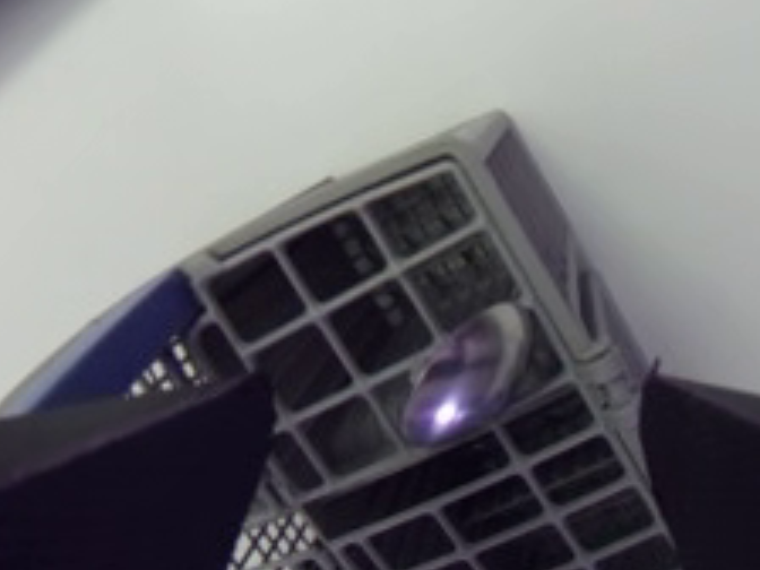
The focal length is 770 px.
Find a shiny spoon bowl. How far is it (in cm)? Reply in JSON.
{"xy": [463, 361], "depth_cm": 13.5}
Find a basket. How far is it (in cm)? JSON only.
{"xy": [486, 530], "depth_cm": 16.0}
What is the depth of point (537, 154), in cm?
25.8
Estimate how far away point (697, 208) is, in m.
0.254
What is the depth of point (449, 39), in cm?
25.4
